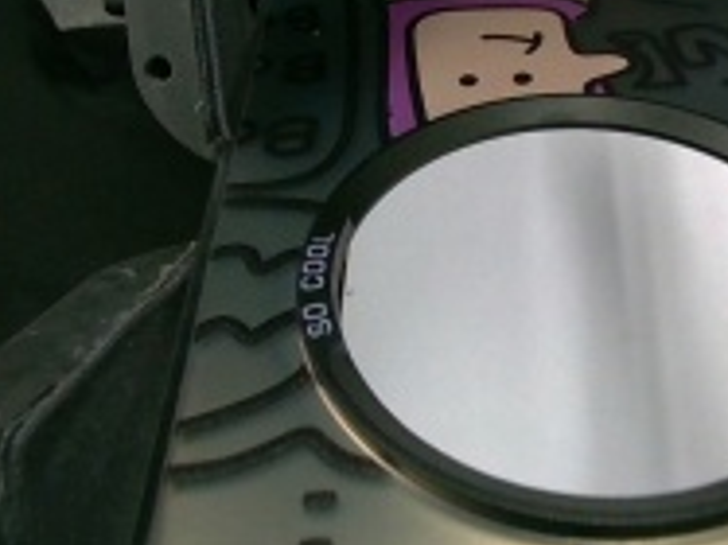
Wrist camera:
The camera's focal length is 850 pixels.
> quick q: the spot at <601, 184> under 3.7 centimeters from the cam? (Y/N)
N.
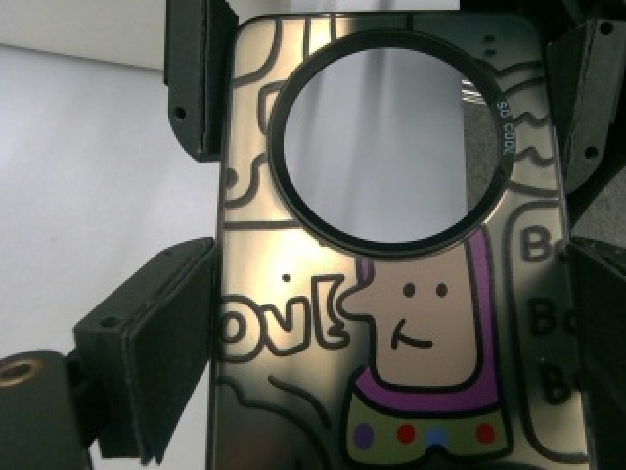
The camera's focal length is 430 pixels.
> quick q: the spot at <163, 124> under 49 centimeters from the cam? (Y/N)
Y.
